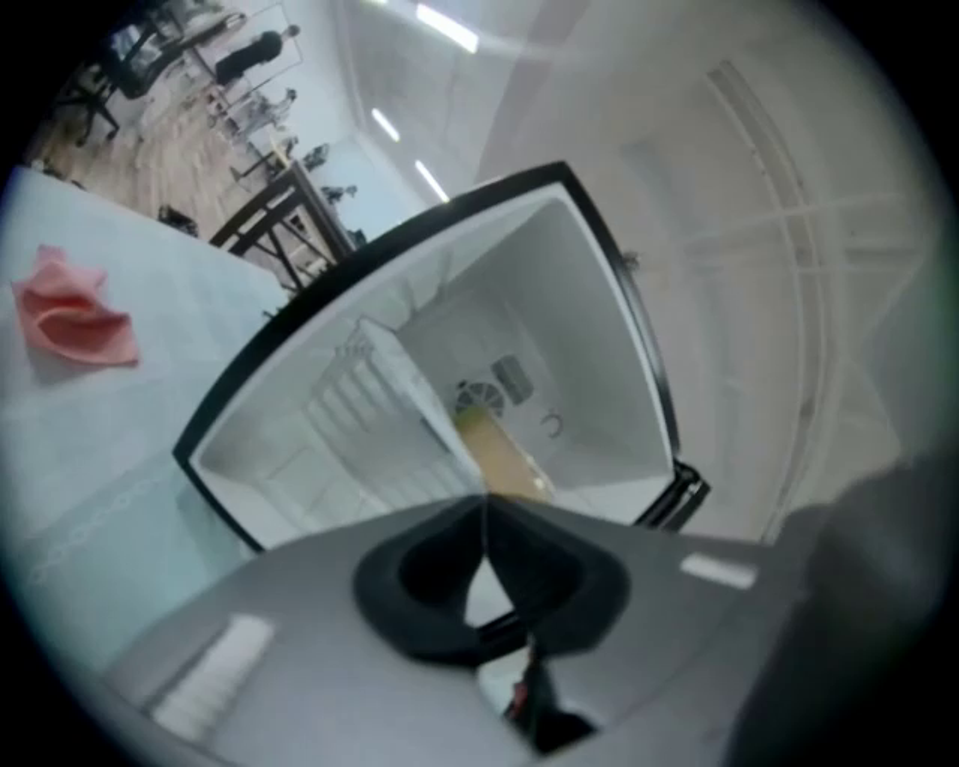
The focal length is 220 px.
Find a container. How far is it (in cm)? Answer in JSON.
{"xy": [502, 459], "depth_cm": 21.1}
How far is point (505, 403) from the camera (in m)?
0.382
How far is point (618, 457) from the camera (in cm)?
31.1
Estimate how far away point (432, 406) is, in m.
0.206
